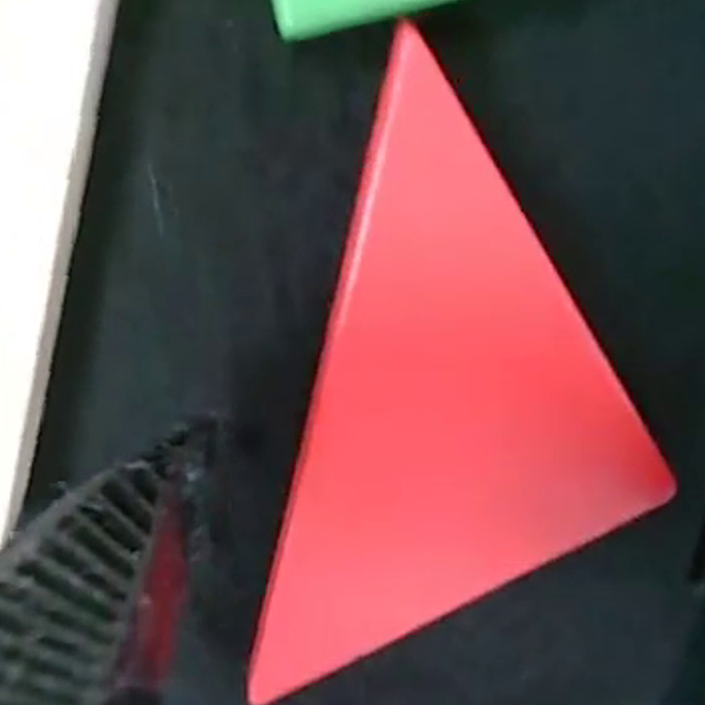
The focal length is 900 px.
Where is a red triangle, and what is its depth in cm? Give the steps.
Pixel: (478, 444)
Opposite edges: (322, 362), (649, 437)
Apparent size = sqrt((649 - 322)^2 + (437 - 362)^2) = 335 px
Actual size ≈ 4.4 cm
Depth = focal length * actual size / apparent size = 900 * 4.4 / 335 = 11.8 cm
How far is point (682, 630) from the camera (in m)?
0.135
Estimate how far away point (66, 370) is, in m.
0.125
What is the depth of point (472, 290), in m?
0.112
